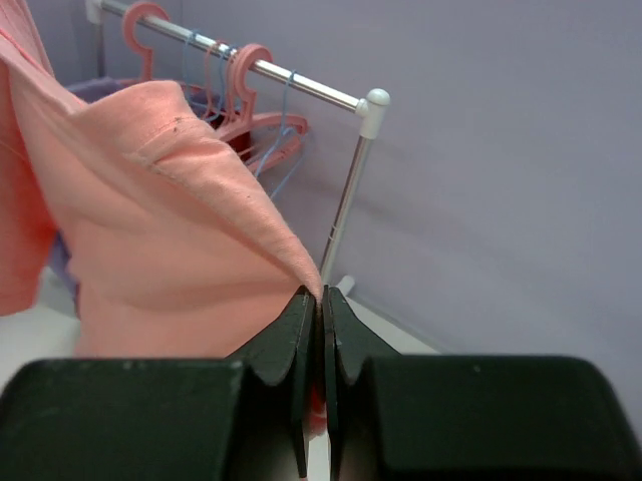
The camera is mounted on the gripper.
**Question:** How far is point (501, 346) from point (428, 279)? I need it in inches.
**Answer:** 8.1 in

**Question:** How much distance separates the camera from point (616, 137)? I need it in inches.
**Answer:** 22.3 in

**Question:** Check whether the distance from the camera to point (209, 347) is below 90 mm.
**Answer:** no

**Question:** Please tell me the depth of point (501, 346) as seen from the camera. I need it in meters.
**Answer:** 0.821 m

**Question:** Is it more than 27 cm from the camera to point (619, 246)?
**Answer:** yes

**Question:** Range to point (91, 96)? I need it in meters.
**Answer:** 0.573 m

